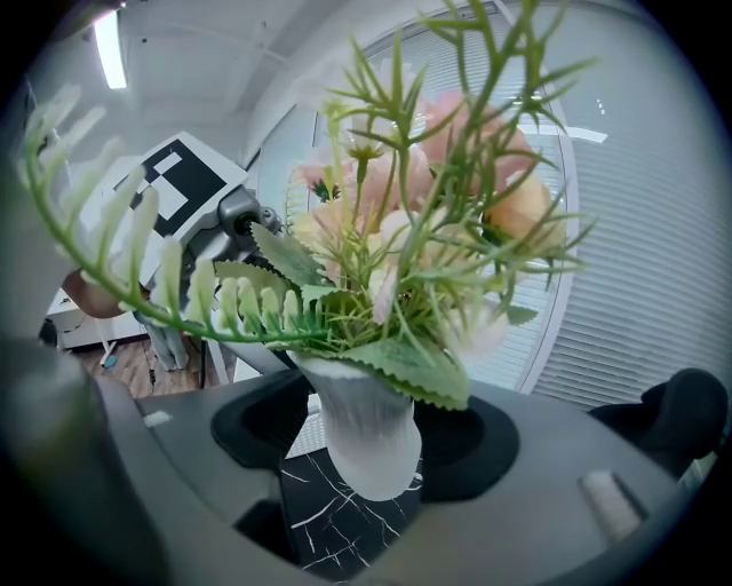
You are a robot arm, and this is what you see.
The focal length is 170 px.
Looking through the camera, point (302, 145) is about 87 cm away.
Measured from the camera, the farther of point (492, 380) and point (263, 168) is point (263, 168).
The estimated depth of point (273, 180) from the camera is 117 cm.
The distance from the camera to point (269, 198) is 125 cm.
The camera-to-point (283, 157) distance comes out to 105 cm.
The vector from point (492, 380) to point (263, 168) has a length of 222 cm.
